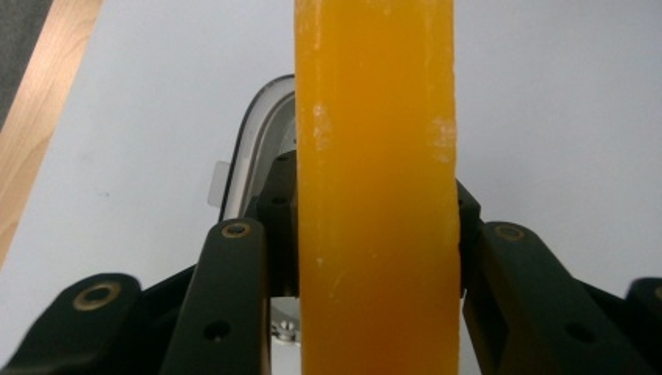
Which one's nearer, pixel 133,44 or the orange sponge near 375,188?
the orange sponge near 375,188
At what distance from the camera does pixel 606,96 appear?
about 20.1 cm
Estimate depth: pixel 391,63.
about 7.2 cm
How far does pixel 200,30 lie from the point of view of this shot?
about 23.4 cm
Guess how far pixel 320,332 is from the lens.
about 7.3 cm
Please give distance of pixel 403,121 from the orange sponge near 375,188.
about 1.6 cm
